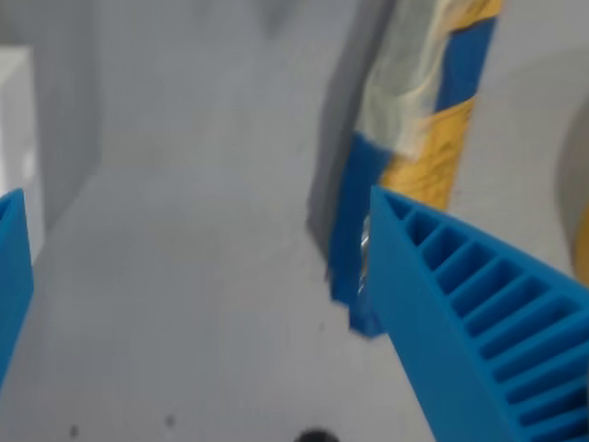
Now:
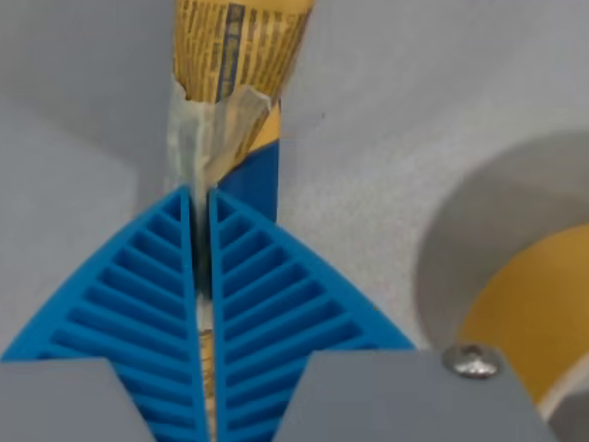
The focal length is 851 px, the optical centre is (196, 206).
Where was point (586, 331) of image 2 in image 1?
out of view
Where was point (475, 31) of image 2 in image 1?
out of view
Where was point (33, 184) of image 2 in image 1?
[246, 16]
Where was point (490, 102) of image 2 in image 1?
out of view
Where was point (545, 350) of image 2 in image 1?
out of view
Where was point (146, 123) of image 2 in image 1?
out of view
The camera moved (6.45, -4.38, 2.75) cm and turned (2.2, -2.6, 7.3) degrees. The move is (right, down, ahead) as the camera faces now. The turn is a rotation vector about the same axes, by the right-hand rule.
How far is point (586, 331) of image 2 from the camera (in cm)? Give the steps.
Match in image 1: out of view, so can't triangulate
Depth ~ 19.2 cm
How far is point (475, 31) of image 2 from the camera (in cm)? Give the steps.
Match in image 1: out of view, so can't triangulate
Depth ~ 21.8 cm
